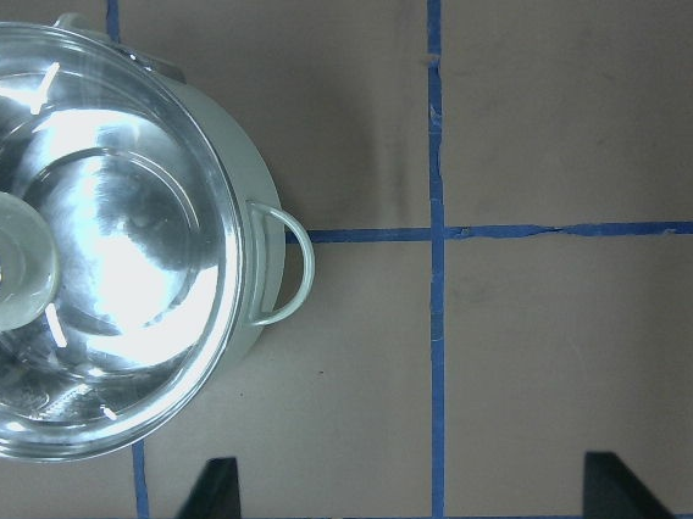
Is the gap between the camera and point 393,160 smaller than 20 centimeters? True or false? False.
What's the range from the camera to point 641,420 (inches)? ~17.2 inches.
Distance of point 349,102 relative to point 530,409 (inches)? ~11.0 inches.
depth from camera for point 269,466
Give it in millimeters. ~462 millimeters.
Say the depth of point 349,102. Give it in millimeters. ~425 millimeters.
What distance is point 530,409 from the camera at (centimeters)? ~44.3 centimeters.
